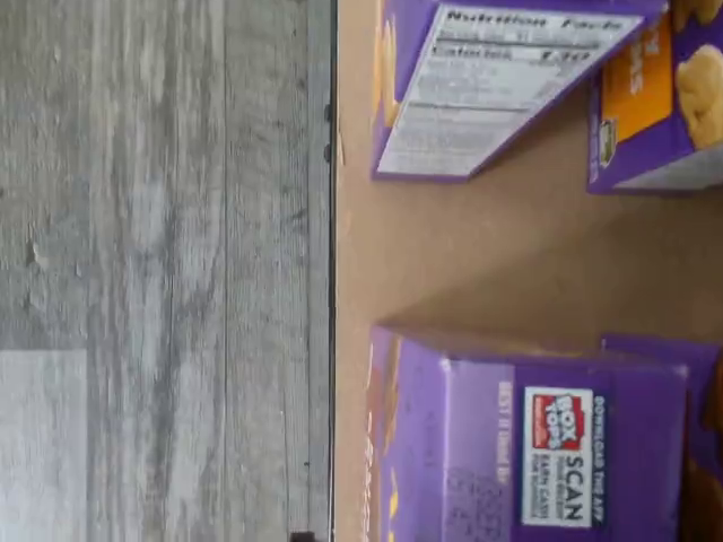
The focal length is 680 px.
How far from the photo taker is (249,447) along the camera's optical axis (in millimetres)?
388

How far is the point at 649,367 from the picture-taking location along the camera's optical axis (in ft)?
0.420

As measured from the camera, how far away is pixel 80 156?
385mm

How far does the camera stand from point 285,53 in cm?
39.5

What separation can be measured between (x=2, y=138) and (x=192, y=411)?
0.608 ft

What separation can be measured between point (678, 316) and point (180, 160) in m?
0.277

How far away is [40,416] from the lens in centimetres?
38.0

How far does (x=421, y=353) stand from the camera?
0.157m

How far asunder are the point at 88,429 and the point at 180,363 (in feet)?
0.201

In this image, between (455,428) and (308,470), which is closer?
(455,428)

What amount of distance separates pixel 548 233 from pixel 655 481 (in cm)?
21.4

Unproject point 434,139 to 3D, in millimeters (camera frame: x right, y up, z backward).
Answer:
(22, 51, -242)

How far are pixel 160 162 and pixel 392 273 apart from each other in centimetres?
15.7

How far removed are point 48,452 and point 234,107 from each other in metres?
0.219

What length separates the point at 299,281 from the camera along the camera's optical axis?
1.287ft

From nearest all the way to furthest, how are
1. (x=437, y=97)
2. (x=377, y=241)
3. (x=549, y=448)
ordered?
(x=549, y=448), (x=437, y=97), (x=377, y=241)

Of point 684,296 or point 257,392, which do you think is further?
point 257,392

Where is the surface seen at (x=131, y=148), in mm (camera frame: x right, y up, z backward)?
(-135, 76, -387)

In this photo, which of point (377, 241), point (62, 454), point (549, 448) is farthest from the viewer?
point (62, 454)

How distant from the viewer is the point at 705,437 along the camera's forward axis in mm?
234

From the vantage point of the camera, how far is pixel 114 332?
0.384 m

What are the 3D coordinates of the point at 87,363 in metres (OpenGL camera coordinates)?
(-0.158, -0.044, -0.382)

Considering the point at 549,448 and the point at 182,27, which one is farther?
the point at 182,27
